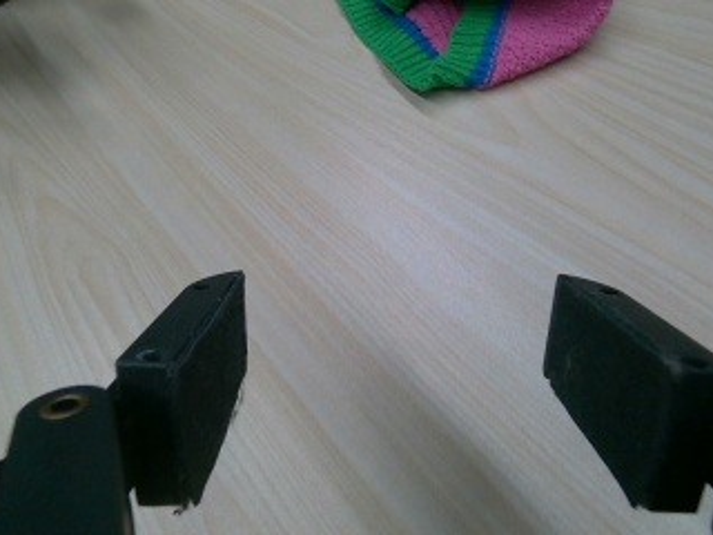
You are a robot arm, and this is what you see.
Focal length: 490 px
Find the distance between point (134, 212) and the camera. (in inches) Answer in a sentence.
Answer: I'd estimate 8.5in.
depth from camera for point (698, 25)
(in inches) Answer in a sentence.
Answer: It's roughly 8.5in from the lens.
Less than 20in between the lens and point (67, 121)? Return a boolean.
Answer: True
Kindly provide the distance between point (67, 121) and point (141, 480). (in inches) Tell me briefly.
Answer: ~10.0in
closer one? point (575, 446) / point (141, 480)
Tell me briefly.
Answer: Point (141, 480), I think.
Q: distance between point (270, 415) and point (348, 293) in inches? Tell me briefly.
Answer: 2.0in
